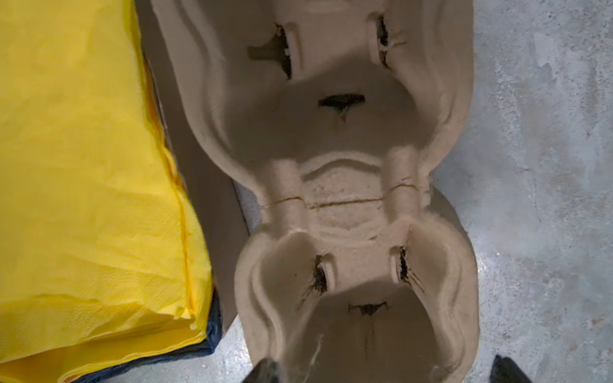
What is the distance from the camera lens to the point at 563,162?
0.592ft

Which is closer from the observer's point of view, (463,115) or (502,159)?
(463,115)

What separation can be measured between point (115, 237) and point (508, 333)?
24.8 cm

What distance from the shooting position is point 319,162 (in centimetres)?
13.0

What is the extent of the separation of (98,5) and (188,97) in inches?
2.12

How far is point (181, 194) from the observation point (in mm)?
165

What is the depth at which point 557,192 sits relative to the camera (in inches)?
7.32

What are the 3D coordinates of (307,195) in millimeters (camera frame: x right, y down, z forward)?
(2, 1, 134)

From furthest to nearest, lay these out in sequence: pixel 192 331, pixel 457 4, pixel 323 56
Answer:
1. pixel 192 331
2. pixel 323 56
3. pixel 457 4

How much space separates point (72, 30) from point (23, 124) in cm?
5.3

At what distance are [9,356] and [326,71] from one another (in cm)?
21.7

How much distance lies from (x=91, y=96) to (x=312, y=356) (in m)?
0.149

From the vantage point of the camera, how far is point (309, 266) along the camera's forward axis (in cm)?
18.1

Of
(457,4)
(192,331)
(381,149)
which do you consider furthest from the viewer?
(192,331)

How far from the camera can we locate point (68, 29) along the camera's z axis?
0.515ft

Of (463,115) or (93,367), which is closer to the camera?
(463,115)

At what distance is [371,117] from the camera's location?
5.71 inches

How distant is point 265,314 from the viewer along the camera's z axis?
15.7cm

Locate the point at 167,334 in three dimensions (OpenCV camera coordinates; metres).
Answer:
(-0.067, 0.068, 0.193)

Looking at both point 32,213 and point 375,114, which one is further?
point 32,213

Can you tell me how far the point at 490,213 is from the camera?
198 mm

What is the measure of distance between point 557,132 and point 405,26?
125 mm

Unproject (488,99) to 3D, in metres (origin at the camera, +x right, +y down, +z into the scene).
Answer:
(0.106, -0.050, 0.179)
